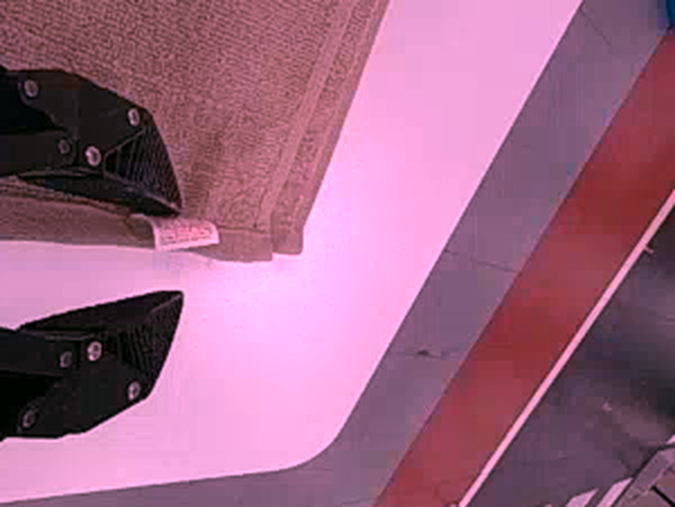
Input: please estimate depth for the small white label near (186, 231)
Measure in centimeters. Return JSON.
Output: {"result_cm": 19}
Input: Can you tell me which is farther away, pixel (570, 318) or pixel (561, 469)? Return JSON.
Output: {"result": "pixel (561, 469)"}
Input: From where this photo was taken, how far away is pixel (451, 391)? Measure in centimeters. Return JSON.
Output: {"result_cm": 212}
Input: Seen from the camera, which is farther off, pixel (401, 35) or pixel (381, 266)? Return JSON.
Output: {"result": "pixel (381, 266)"}
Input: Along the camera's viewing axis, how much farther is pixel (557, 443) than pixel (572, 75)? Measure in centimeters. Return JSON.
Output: {"result_cm": 173}
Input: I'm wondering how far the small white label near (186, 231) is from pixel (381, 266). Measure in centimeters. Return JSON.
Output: {"result_cm": 15}
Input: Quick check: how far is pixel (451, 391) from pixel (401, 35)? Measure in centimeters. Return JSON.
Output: {"result_cm": 206}
